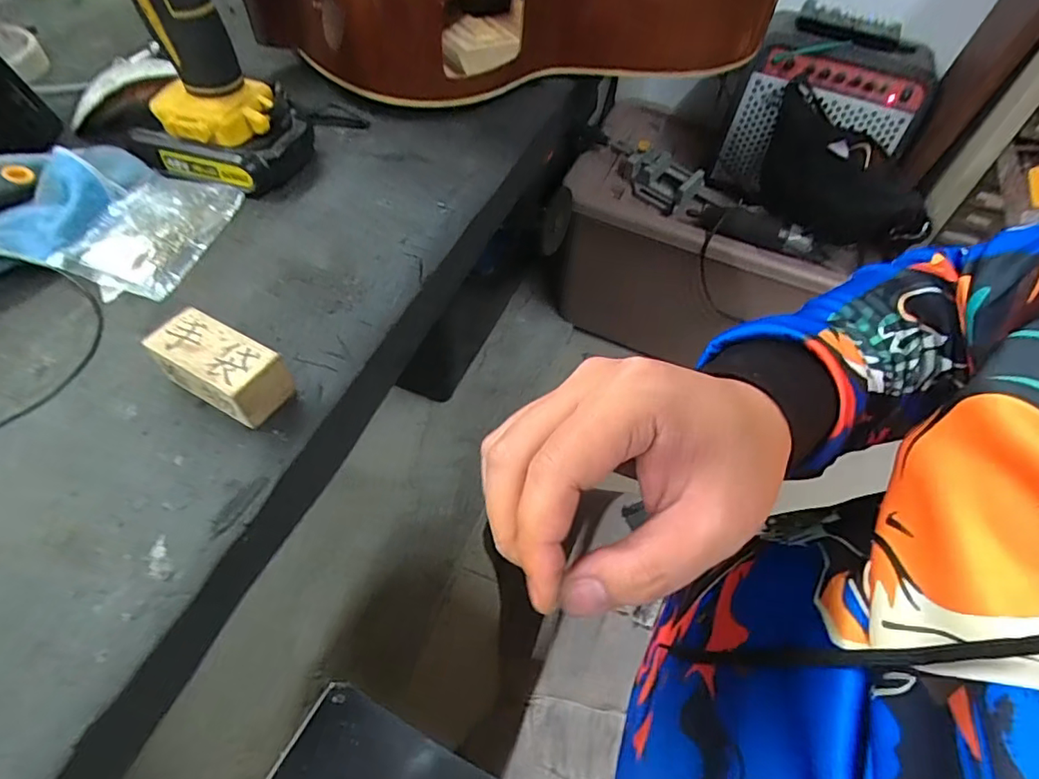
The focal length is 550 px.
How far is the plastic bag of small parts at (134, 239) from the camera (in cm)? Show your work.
Opposite edges: (103, 301), (232, 188)
Physical span ≈ 10.8 cm
Apparent span = √((232 − 103)² + (301 − 188)²) = 171 px
Distance = focal length × physical span ÷ apparent span = 550 × 10.8 ÷ 171 = 34.7 cm
